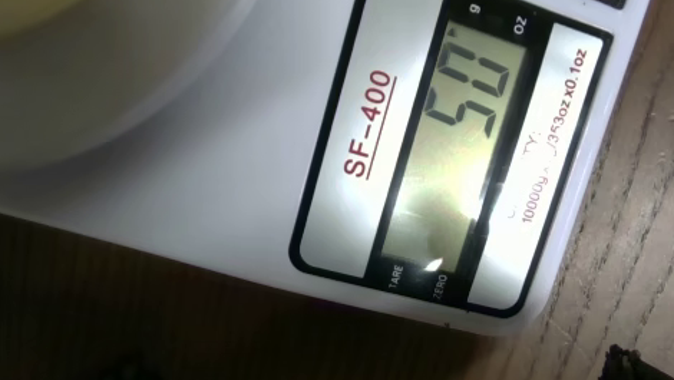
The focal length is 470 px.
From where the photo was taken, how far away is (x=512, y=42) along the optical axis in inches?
3.88

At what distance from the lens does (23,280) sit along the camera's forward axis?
0.131 m

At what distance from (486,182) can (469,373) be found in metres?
0.056

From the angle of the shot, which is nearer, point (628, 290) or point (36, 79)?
point (36, 79)

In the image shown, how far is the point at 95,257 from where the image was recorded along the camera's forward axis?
0.421ft

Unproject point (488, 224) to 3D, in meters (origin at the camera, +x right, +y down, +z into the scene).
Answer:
(0.034, 0.008, 0.102)

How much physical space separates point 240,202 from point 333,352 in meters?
0.052

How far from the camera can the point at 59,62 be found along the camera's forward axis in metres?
0.087

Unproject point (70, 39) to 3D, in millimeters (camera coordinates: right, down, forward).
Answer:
(-45, -26, 86)

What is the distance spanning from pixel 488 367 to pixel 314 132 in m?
0.080

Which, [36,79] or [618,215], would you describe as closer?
[36,79]

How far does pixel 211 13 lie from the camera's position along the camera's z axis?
8.8cm

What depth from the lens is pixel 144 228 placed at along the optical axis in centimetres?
10.3

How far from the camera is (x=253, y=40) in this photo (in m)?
0.096

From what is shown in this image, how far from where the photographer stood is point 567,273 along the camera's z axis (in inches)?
4.67

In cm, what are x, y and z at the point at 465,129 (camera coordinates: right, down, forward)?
(2.8, -1.3, 10.0)

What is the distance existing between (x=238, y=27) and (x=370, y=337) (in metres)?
0.082

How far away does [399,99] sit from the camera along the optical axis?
99 mm

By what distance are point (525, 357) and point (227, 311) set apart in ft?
0.270

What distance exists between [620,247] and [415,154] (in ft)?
0.215
